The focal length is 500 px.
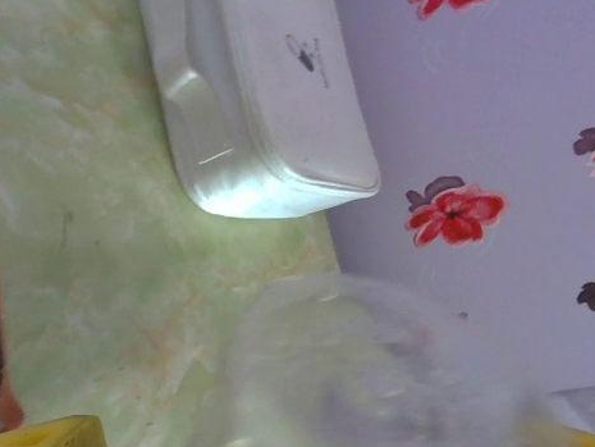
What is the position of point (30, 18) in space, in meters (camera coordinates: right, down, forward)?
(-0.173, -0.132, 0.330)

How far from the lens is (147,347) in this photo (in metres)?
0.332

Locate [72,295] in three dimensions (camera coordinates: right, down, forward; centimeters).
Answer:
(-13.5, 4.3, 29.7)

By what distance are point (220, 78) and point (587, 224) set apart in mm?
424

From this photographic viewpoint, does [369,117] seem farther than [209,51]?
Yes

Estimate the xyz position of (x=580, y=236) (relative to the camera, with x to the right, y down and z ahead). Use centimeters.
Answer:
(31.0, 1.4, 54.8)

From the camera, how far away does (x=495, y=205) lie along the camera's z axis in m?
0.588

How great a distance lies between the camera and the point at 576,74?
1.784 ft

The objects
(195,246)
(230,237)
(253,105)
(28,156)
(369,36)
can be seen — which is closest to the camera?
(28,156)

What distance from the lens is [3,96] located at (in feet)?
0.971

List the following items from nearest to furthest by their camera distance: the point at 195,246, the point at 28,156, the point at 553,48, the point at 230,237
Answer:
the point at 28,156, the point at 195,246, the point at 230,237, the point at 553,48

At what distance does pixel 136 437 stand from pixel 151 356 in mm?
52

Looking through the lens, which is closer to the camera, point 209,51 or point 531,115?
point 209,51

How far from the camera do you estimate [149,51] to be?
421 millimetres

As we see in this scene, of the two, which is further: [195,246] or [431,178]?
[431,178]

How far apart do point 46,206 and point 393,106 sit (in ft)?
1.490

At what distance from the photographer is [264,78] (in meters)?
0.381

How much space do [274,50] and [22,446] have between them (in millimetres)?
379

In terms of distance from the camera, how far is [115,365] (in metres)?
0.307

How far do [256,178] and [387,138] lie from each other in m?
0.309

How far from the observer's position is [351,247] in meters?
0.672

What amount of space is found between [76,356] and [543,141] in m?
0.515

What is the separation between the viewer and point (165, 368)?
340 mm
